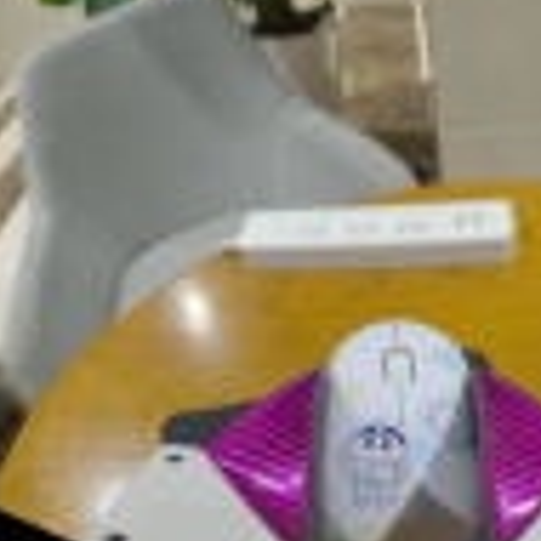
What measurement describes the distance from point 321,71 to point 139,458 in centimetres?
161.2

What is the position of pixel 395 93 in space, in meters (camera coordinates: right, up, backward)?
(0.609, 0.883, -2.329)

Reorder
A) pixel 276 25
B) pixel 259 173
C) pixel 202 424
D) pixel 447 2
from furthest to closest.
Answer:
pixel 276 25
pixel 259 173
pixel 447 2
pixel 202 424

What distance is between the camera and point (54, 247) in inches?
33.21

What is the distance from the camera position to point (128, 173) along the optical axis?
0.971 meters

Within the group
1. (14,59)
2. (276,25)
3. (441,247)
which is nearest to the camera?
(441,247)

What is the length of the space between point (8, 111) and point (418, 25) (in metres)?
3.355

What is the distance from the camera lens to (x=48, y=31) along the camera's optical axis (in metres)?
3.959

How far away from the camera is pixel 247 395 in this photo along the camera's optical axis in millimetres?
368

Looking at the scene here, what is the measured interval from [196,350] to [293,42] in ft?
4.690

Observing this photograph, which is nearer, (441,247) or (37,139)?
(441,247)

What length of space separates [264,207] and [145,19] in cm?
46.1

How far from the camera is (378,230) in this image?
0.409 meters

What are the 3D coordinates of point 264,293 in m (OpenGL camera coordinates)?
(-0.006, -0.020, -0.436)

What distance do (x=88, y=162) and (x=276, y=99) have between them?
15.93 inches

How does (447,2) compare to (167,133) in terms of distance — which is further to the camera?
(167,133)

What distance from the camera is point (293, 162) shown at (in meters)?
0.904

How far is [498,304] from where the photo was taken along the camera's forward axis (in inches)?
13.94

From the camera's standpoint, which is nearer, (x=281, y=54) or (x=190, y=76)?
(x=190, y=76)

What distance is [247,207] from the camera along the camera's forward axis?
40.99 inches

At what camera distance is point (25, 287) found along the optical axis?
746 millimetres

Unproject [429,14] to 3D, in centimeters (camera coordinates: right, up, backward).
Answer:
(23.3, 39.5, -66.7)

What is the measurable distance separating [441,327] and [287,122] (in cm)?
66.2
